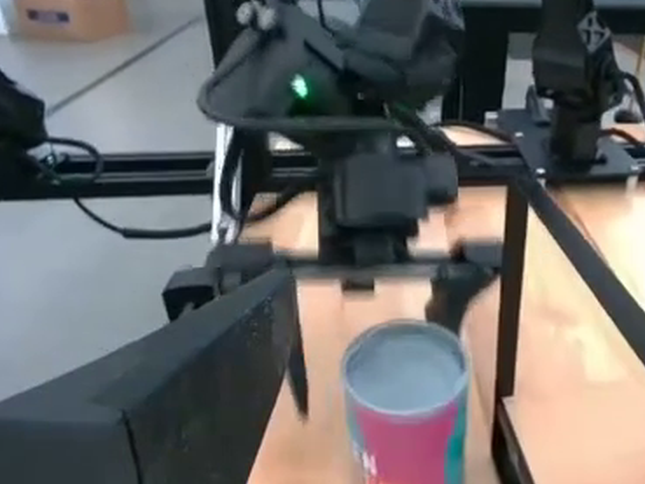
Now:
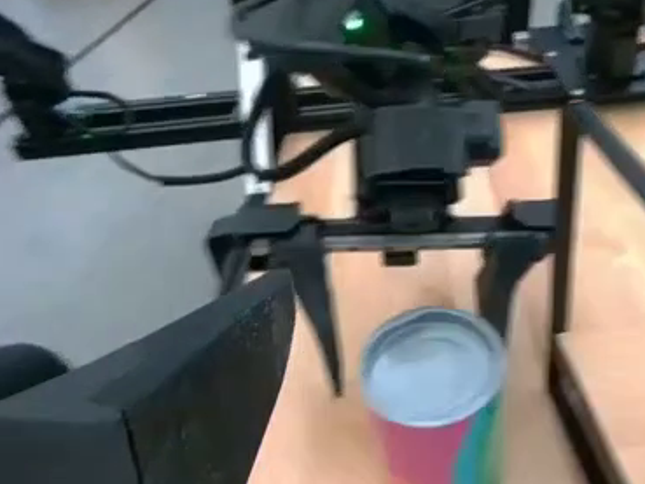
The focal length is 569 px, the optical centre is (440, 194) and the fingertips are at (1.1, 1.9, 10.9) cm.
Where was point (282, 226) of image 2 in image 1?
[254, 260]
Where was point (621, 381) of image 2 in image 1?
[563, 448]
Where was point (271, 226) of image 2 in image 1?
[244, 260]
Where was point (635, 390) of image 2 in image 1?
[576, 457]
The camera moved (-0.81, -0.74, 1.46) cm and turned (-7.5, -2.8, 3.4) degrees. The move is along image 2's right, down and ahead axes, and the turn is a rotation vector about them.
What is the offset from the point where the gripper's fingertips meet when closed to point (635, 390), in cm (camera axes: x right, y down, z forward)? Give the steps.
In image 1: (576, 457)
Lens distortion: small
Without the rotation = (576, 457) rotated by (7.5, 2.8, -3.4) degrees = (611, 365)
Parallax in y = 365 − 390 = -25 px
Pixels from centre = 365 − 194 = 171 px
Depth = (focal length × move down − pixels from centre × move ahead) ÷ parallax = (569 × (-0.74) − 171 × 1.46) ÷ (-25) = (-421.06 − 249.66) ÷ (-25) = -670.72 ÷ (-25) = 26.8 cm
Right of the camera = (x − centre x) × depth ÷ focal length = (635 − 440) × 26.8 ÷ 569 = 9.2 cm
Down from the camera = (y − centre y) × depth ÷ focal length = (390 − 194) × 26.8 ÷ 569 = 9.2 cm
Offset = (right, down, depth) − fingertips = (9.2, 9.2, 26.8) − (1.1, 1.9, 10.9) = (8.1, 7.3, 15.9) cm
Is that point where the fingertips would close? no
